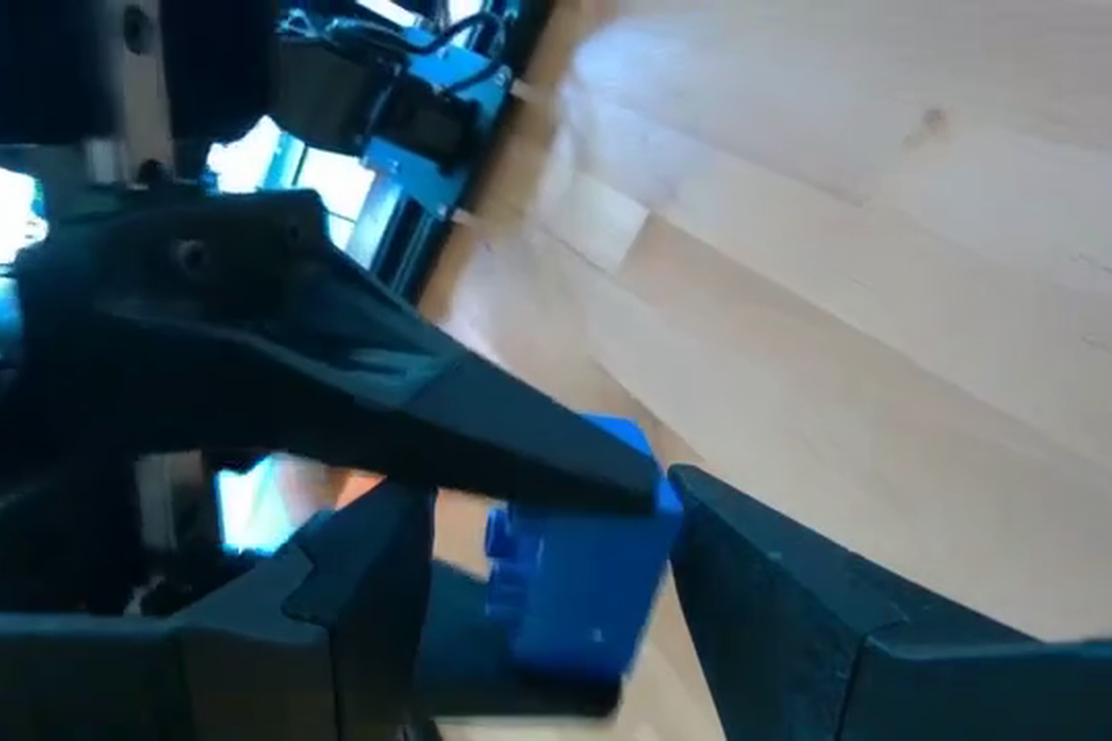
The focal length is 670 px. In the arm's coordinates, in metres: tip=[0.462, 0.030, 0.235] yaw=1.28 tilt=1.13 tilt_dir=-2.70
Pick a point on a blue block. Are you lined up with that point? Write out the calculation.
Blue block: pixel (579, 567)
Spot straight below the gripper: (1063, 570)
Error right in the picture ≈ 0.001 m
Error up in the picture ≈ -0.011 m
Picture right, in the arm's axes = (cos(yaw), sin(yaw)) = (cos(1.28), sin(1.28)) = (0.287, 0.958)
Picture up, in the arm's axes = (-sin(yaw), cos(yaw)) = (-0.958, 0.287)
Move = error right * picture right + error up * picture up = 0.001 * (0.287, 0.958) + (-0.011) * (-0.958, 0.287) = (0.011, -0.002) m
New position = tip + move = (0.462, 0.030) + (0.011, -0.002) = (0.473, 0.028) m
Distance to move = sqrt(0.011^2 + (-0.002)^2) = 0.011 m
Lined up (within 0.02 m)? 0.011 < 0.02, so yes
